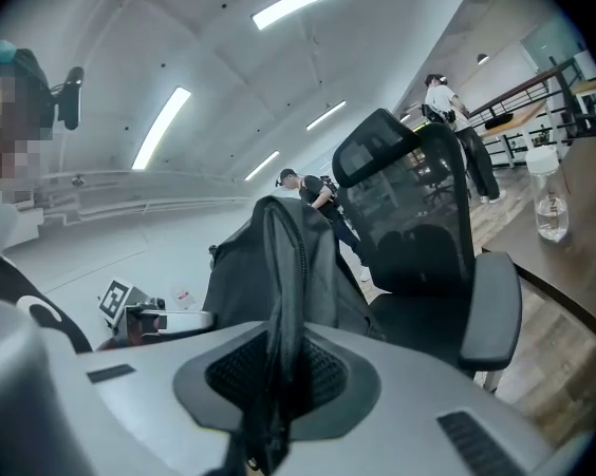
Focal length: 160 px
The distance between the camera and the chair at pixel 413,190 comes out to 0.5m.
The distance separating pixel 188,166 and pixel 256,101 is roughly 2.2m.
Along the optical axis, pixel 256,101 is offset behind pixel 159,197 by 0.4m.
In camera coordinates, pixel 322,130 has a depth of 4.4m.
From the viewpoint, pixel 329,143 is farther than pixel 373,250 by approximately 3.9m.
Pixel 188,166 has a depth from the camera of 3.2m.
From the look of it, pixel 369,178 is 0.6m from the camera.
